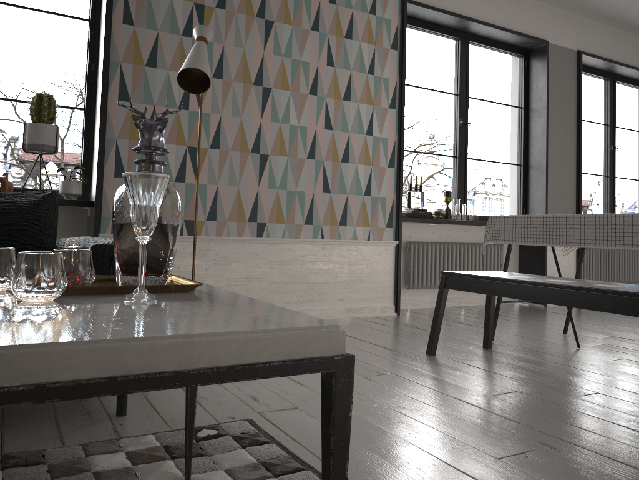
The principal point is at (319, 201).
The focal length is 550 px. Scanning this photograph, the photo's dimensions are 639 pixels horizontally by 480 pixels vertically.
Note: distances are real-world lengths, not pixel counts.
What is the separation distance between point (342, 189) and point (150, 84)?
63.2 inches

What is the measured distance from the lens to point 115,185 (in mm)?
3457

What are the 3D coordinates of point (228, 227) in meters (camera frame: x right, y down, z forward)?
(-0.63, 0.18, 3.81)

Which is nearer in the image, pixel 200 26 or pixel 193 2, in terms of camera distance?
pixel 200 26

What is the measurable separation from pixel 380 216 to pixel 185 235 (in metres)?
1.60

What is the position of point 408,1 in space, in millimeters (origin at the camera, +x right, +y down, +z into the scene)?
(744, -1677, 4622)

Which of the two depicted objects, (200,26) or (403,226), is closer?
(200,26)

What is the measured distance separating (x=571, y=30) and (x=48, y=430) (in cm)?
585

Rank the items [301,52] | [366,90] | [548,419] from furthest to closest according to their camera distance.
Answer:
[366,90] > [301,52] > [548,419]

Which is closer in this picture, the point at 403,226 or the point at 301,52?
the point at 301,52

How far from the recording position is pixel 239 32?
3.90 m

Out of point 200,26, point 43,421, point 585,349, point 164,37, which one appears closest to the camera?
point 43,421

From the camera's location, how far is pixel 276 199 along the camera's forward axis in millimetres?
4004

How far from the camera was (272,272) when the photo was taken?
13.0 ft

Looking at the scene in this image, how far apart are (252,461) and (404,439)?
515 mm

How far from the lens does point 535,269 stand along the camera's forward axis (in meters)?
5.45

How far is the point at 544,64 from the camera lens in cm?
549

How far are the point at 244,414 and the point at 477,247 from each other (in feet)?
12.2

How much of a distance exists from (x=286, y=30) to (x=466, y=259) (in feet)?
8.62

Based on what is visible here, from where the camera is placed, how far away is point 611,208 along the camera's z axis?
6.28m

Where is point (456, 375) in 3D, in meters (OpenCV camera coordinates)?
(0.64, 0.81, 2.57)

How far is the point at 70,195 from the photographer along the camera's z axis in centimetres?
330

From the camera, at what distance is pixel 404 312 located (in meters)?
4.62
